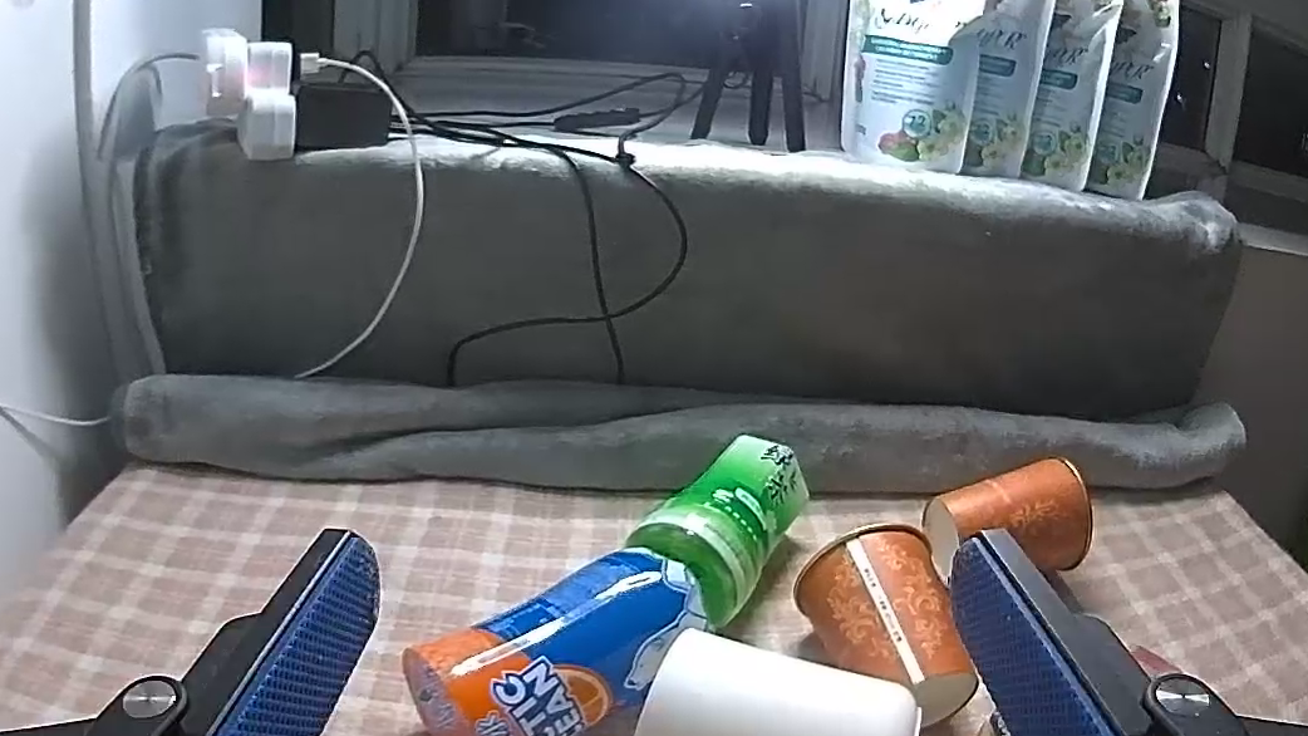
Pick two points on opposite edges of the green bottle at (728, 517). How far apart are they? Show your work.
Actual size: about 5.4 cm
Endpoints: (691, 482), (769, 557)
Size in pixels = sqrt((769 - 691)^2 + (557 - 482)^2) = 108 px
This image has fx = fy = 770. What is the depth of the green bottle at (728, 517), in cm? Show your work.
Distance = focal length * actual size / size in pixels = 770 * 5.4 / 108 = 38.5 cm
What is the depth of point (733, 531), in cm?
35.5
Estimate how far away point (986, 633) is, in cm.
9.6
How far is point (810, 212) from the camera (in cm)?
47.0
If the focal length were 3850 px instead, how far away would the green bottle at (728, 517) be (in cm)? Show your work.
Distance = focal length * actual size / size in pixels = 3850 * 5.4 / 108 = 192.5 cm
